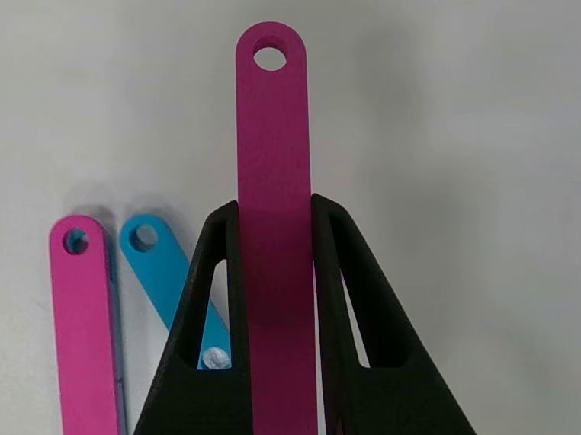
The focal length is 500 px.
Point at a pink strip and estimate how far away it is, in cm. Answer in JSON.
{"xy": [81, 270], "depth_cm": 17.0}
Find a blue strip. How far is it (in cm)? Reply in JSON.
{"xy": [159, 260], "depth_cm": 17.5}
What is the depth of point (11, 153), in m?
0.183
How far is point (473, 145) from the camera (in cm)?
17.5
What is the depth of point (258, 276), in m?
0.123
